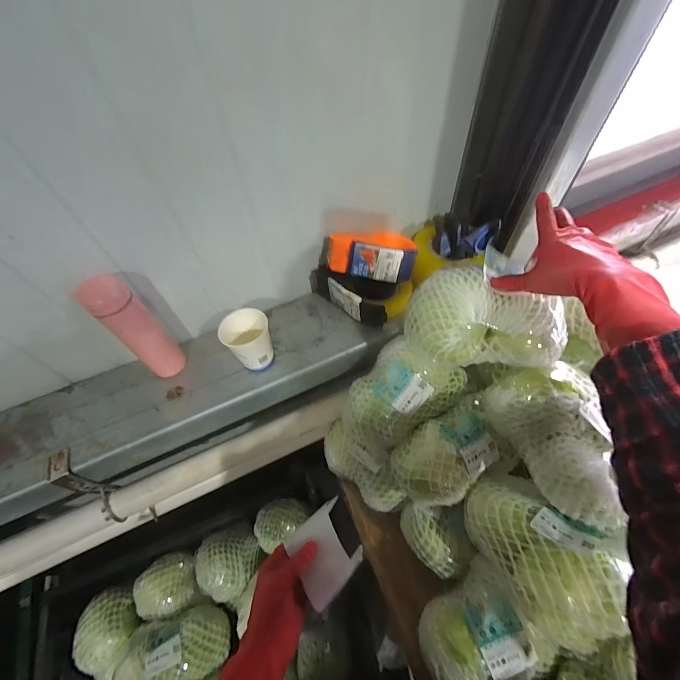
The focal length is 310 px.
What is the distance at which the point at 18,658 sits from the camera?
61.3 centimetres

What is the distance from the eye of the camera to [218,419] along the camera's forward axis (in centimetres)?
50.9

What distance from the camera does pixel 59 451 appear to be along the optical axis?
17.59 inches

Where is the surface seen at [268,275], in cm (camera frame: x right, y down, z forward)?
(-12.5, -11.2, 54.6)

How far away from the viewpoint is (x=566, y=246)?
349 mm

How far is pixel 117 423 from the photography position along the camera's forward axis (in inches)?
18.26

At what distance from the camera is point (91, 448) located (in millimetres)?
449

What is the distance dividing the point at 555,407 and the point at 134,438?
1.836ft

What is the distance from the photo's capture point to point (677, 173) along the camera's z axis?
2.420ft

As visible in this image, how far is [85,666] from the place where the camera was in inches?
23.43

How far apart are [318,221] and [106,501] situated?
57.5 cm

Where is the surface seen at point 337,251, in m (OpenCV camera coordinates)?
(-0.005, -0.151, 0.535)

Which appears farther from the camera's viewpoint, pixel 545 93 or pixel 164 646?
pixel 164 646

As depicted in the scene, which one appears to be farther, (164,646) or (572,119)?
(164,646)

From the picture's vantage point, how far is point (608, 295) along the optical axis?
0.949ft

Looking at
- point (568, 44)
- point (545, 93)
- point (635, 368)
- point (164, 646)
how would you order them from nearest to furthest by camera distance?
point (635, 368) < point (568, 44) < point (545, 93) < point (164, 646)

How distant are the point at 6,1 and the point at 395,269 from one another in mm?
483

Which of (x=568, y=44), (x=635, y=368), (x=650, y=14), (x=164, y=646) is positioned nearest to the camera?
(x=635, y=368)

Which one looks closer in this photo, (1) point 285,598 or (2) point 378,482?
(1) point 285,598

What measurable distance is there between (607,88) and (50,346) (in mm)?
808

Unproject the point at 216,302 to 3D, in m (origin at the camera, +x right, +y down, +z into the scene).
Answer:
(-0.216, -0.065, 0.543)

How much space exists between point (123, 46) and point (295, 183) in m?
0.241

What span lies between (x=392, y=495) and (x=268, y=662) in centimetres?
26.5
